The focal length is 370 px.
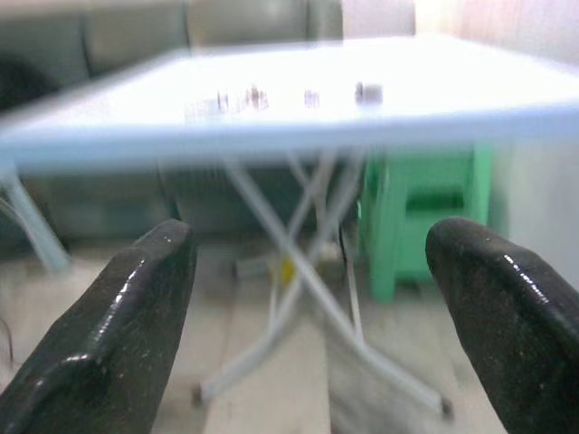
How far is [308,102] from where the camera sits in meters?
0.459

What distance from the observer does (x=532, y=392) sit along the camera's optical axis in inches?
2.53

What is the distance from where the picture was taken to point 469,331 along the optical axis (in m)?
0.082

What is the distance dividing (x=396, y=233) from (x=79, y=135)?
85.7 cm

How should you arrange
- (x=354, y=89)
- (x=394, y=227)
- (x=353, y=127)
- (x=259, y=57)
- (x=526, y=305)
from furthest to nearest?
1. (x=394, y=227)
2. (x=259, y=57)
3. (x=354, y=89)
4. (x=353, y=127)
5. (x=526, y=305)

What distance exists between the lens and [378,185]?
1054 millimetres

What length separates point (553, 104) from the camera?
0.391 meters

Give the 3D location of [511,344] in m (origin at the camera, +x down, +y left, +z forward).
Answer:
(0.025, -0.042, 0.068)

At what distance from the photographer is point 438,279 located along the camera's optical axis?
9.7cm

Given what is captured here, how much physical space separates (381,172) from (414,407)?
595 millimetres

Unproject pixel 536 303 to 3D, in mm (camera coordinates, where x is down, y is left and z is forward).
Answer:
(16, -42, 63)

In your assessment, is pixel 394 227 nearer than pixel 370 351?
No

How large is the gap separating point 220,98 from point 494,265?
1.600 ft

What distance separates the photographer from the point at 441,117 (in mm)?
401

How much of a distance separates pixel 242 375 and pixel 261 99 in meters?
0.760

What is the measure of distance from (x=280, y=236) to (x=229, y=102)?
31.7cm

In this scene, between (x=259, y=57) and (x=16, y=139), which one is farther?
(x=259, y=57)

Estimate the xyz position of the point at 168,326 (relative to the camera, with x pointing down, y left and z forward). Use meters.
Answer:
(0.024, 0.025, 0.077)

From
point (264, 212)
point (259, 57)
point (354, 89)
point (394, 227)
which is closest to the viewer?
point (354, 89)

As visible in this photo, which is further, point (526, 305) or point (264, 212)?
point (264, 212)

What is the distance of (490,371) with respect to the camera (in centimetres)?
7.5

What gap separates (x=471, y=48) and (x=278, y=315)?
0.725 m

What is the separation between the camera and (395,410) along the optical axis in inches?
33.93
